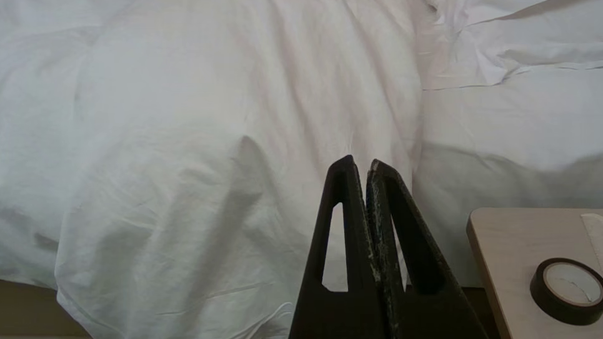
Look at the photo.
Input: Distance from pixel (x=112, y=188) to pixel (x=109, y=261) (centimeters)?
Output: 7.1 centimetres
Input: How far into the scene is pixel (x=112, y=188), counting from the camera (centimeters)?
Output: 37.0 centimetres
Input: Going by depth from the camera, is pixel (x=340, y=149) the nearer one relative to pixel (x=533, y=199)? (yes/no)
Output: yes
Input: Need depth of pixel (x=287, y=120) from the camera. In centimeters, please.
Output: 35.5 centimetres
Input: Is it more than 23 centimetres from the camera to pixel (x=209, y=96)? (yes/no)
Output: yes
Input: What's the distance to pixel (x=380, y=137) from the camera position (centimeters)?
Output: 38.0 centimetres
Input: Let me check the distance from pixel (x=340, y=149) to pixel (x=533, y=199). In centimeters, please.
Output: 25.1 centimetres
